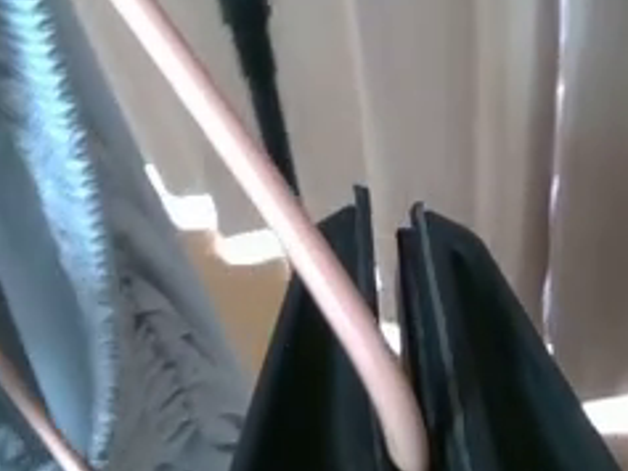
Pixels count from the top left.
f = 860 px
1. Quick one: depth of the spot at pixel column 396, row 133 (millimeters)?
around 1027 millimeters
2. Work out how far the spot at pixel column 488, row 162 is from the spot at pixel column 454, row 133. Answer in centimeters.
around 5.3 centimeters
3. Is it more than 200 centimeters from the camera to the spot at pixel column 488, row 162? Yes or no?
no
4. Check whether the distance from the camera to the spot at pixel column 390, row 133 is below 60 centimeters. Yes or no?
no
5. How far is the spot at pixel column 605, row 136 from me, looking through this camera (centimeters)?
around 83.5 centimeters
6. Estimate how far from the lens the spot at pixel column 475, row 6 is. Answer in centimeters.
around 77.1 centimeters
